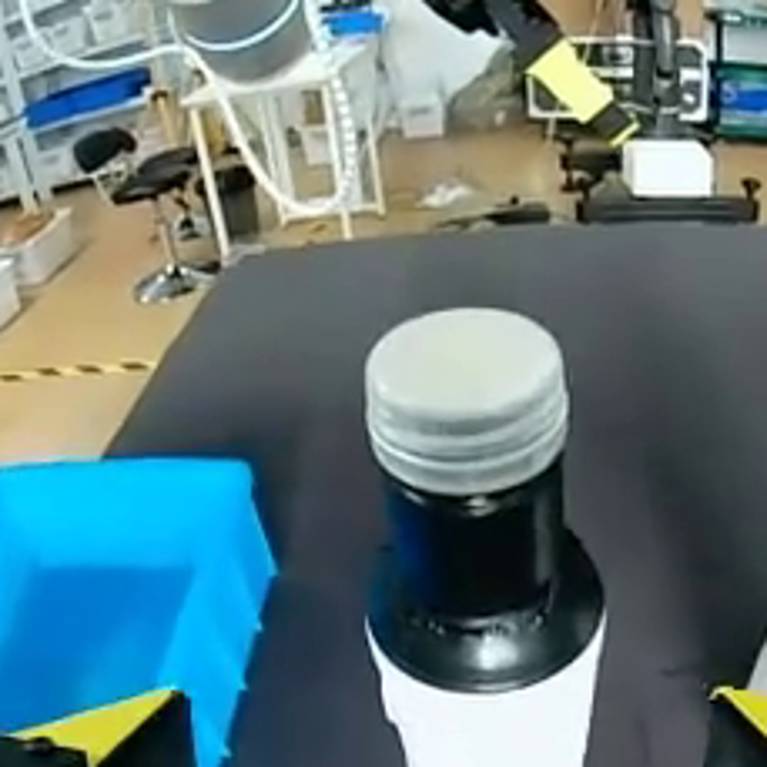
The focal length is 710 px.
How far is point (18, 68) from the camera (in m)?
3.230
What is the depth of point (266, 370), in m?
0.507
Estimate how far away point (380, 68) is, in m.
3.560
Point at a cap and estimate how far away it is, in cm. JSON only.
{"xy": [463, 383], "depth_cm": 12.9}
